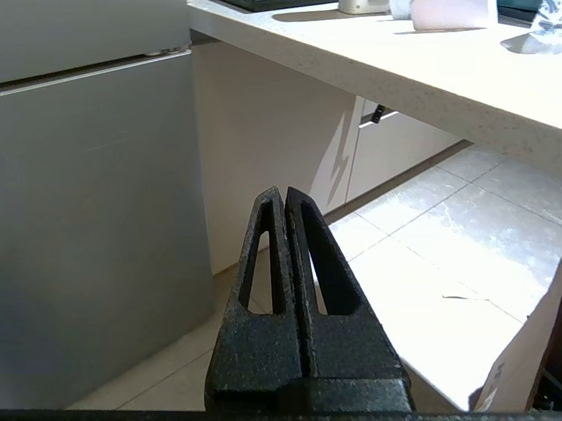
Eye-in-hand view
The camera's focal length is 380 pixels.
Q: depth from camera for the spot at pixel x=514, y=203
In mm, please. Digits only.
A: 1758
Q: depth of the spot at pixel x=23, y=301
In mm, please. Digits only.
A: 648
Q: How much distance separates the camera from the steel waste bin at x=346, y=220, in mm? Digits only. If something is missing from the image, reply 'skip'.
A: skip
